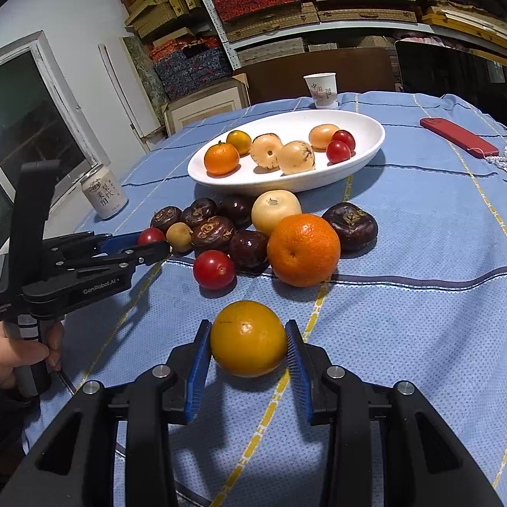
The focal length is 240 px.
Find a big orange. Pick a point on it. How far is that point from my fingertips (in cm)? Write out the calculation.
Where the fingertips would meet: at (251, 332), depth ≈ 12.9 cm
Big orange: at (303, 245), depth ≈ 13.4 cm
Forward = object depth − fingertip depth = 13.4 − 12.9 = 0.5 cm
Right of the fingertips ≈ 2.9 cm
Down from the fingertips ≈ -4.8 cm
Straight-line distance = √(forward² + right² + down²) = √(0.5² + 2.9² + (-4.8)²) = 5.6 cm
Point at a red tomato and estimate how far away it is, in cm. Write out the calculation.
Position in the image: (214, 270)
Edges: (193, 270), (234, 270)
Size in pixels = 234 − 193 = 41 px
True size ≈ 3.0 cm
Distance from the camera = focal length × true size / size in pixels = 240 × 3.0 / 41 = 17.6 cm
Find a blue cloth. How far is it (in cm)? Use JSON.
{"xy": [435, 307], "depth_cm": 11.5}
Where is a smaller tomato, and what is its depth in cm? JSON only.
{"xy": [151, 234], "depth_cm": 22.2}
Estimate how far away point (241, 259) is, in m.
0.173
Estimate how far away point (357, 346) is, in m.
0.121
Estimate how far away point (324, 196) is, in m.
0.219
